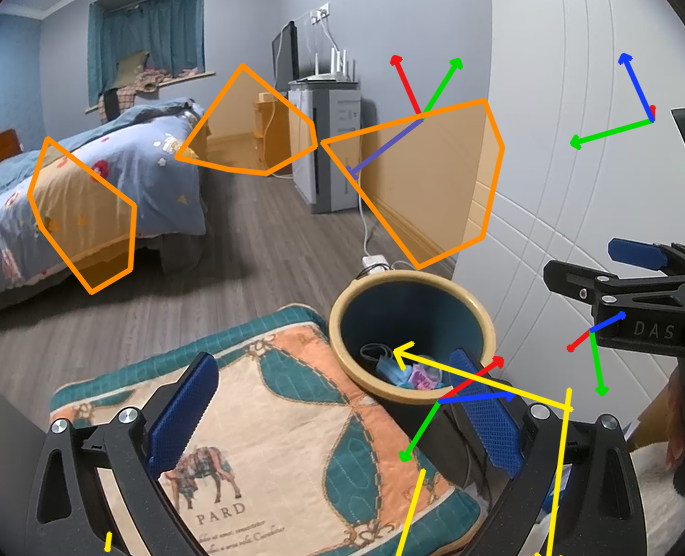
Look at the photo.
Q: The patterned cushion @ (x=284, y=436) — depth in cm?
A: about 31 cm
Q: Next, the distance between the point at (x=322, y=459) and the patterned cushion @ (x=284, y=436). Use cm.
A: about 6 cm
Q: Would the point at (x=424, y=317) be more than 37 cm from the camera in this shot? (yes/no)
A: yes
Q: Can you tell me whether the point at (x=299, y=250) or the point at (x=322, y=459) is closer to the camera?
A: the point at (x=322, y=459)
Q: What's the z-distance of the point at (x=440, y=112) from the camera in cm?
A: about 74 cm
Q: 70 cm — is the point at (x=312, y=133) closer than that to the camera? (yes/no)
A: no
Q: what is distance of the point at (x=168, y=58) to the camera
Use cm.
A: about 233 cm
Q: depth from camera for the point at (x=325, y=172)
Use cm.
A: about 120 cm
